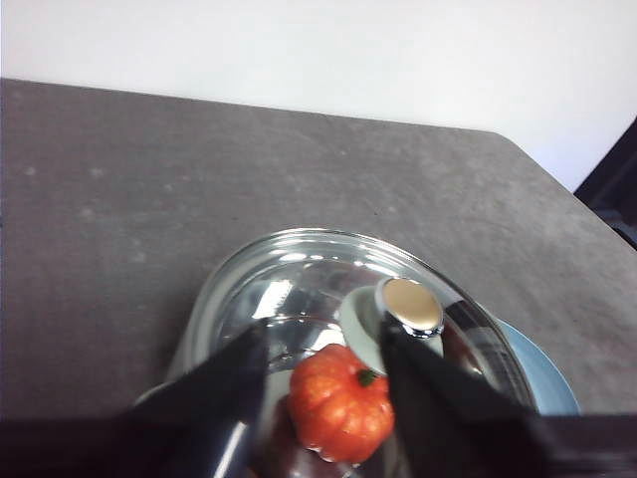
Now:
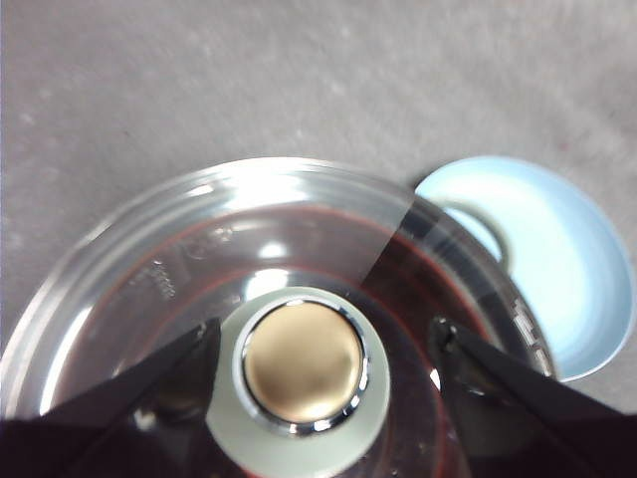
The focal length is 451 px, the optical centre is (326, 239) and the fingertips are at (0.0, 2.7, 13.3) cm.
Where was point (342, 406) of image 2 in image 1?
[436, 328]
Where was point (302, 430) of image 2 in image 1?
[417, 331]
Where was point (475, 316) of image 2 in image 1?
[470, 350]
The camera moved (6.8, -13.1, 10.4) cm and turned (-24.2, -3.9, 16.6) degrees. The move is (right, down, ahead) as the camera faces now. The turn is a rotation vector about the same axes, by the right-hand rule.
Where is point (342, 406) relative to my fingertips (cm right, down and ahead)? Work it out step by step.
In image 1: (436, 328)
Lens distortion: small
Corrected for the turn = (436, 328) rotated by (24.2, 3.9, -16.6) degrees = (465, 95)
Disparity in y = 95 - 406 = -311 px
Pixels from centre = 95 - 239 = -144 px
Depth = (focal length * move down - pixels from centre * move ahead) / disparity = (451 * (-13.1) - (-144) * 10.4) / (-311) = (-5908.1 - (-1497.6)) / (-311) = -4410.5 / (-311) = 14.2 cm
Right of the camera = (x - centre x) * depth / focal length = (342 - 326) * 14.2 / 451 = 0.5 cm
Down from the camera = (y - centre y) * depth / focal length = (406 - 239) * 14.2 / 451 = 5.3 cm
From the fingertips = (right, down, depth) - fingertips = (0.5, 5.3, 14.2) - (0.0, 2.7, 13.3) = (0.5, 2.6, 0.9) cm
Between the fingers? no
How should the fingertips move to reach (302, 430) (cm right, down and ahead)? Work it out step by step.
In image 1: (417, 331)
Lens distortion: small
Corrected for the turn = (417, 331) rotated by (24.2, 3.9, -16.6) degrees = (446, 104)
Disparity in y = 104 - 430 = -326 px
Pixels from centre = 104 - 239 = -135 px
Depth = (focal length * move down - pixels from centre * move ahead) / disparity = (451 * (-13.1) - (-135) * 10.4) / (-326) = (-5908.1 - (-1404)) / (-326) = -4504.1 / (-326) = 13.8 cm
Right of the camera = (x - centre x) * depth / focal length = (302 - 326) * 13.8 / 451 = -0.7 cm
Down from the camera = (y - centre y) * depth / focal length = (430 - 239) * 13.8 / 451 = 5.8 cm
From the fingertips = (right, down, depth) - fingertips = (-0.7, 5.8, 13.8) - (0.0, 2.7, 13.3) = (-0.7, 3.1, 0.5) cm
Between the fingers? no
